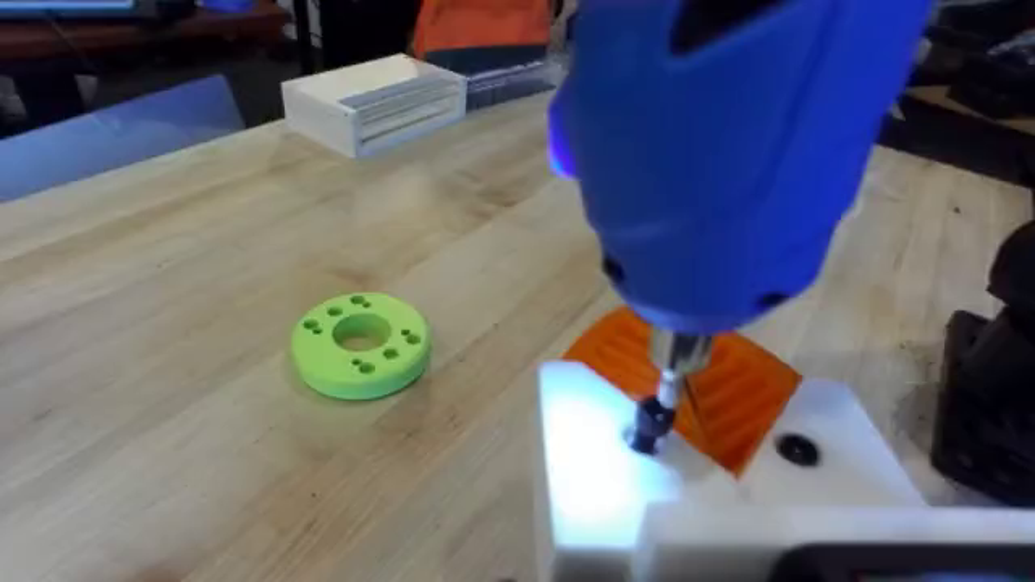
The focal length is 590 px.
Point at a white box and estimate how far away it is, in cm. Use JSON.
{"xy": [375, 99], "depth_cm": 64.1}
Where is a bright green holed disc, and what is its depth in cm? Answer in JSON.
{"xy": [359, 343], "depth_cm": 40.2}
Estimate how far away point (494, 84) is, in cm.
77.7
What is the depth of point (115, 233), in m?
0.483
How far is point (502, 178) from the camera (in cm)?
62.5
